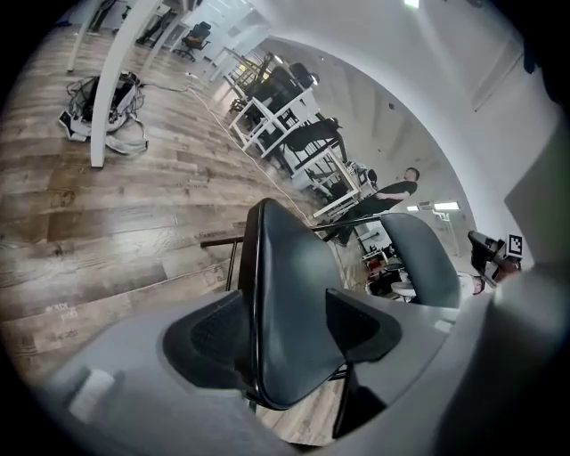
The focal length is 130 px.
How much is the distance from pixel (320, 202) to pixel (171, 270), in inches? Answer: About 114.1 inches.
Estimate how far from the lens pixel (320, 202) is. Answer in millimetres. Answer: About 2920 millimetres.
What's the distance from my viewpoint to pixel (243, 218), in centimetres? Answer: About 80.7 centimetres.
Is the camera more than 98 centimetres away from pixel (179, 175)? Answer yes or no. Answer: No.
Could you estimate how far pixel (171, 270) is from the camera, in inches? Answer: About 14.9 inches.
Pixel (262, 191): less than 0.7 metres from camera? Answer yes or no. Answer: No.
